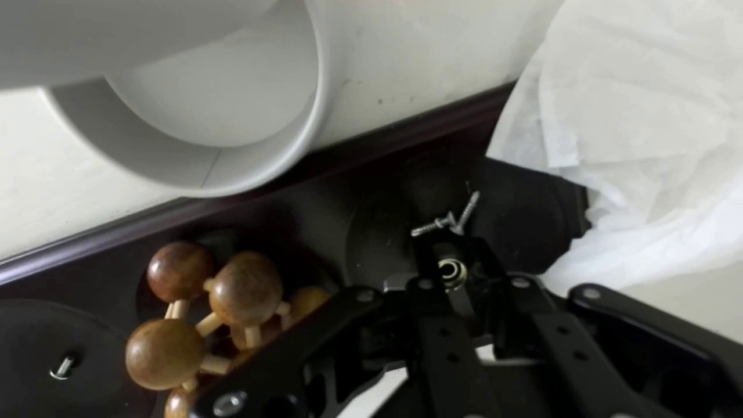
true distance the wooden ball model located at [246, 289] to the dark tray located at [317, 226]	4 cm.
